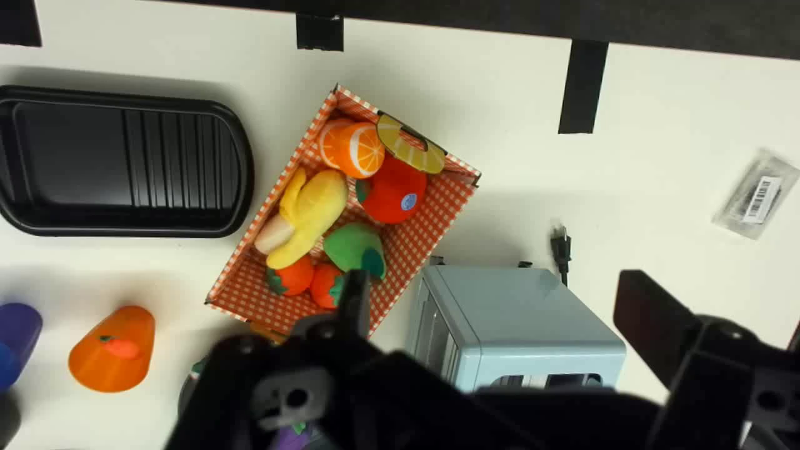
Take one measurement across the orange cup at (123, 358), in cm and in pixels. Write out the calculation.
True size ≈ 7.9 cm
Edges: (95, 326), (142, 379)
Size in the image = √((142 - 95)² + (379 - 326)²) = 71 px
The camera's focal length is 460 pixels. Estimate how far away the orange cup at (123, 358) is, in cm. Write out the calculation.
Depth = focal length · true size / size in the image = 460 · 7.9 / 71 = 51.2 cm
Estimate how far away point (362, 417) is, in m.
0.097
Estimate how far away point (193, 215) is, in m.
0.529
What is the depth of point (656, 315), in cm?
13.4
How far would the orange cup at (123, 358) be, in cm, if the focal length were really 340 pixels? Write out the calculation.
Depth = focal length · true size / size in the image = 340 · 7.9 / 71 = 37.8 cm
